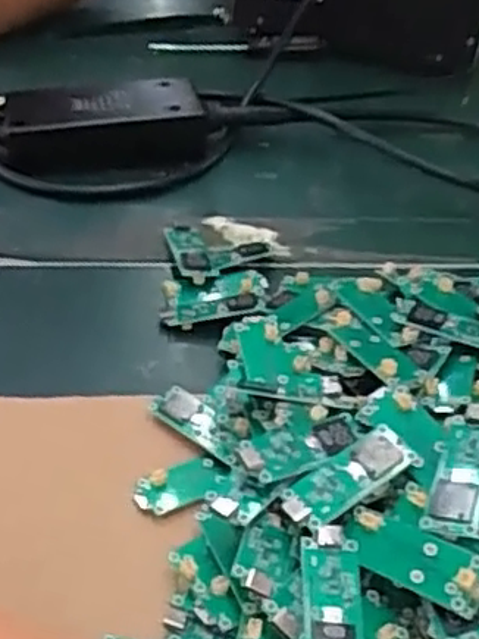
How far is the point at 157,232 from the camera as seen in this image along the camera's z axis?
47.0 centimetres

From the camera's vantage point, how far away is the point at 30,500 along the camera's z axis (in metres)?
0.34

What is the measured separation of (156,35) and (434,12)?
0.636 ft

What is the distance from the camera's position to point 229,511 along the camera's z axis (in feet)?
0.99

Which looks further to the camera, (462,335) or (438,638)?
(462,335)

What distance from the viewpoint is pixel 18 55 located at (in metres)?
0.59

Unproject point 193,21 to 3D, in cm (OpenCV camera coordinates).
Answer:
(-3.4, -22.0, 65.1)

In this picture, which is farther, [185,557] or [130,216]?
[130,216]

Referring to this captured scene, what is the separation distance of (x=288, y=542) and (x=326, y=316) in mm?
111

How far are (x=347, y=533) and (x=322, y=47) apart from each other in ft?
1.37

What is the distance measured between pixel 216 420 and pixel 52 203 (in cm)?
18.6

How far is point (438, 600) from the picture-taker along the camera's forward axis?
28.5 centimetres

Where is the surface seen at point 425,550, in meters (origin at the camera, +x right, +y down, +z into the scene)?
(0.060, 0.075, 0.292)

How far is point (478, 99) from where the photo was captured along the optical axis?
24.09 inches

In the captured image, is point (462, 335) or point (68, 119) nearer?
point (462, 335)

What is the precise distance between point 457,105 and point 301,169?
147mm

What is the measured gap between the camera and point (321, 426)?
330 millimetres

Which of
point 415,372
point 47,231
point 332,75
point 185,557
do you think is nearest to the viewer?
point 185,557

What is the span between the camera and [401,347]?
36.5 cm

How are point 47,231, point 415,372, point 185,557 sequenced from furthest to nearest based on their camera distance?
1. point 47,231
2. point 415,372
3. point 185,557

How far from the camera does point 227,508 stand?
0.30 m

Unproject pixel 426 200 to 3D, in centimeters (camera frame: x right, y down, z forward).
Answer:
(10.7, -6.8, 51.4)

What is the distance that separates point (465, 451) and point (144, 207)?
0.24m
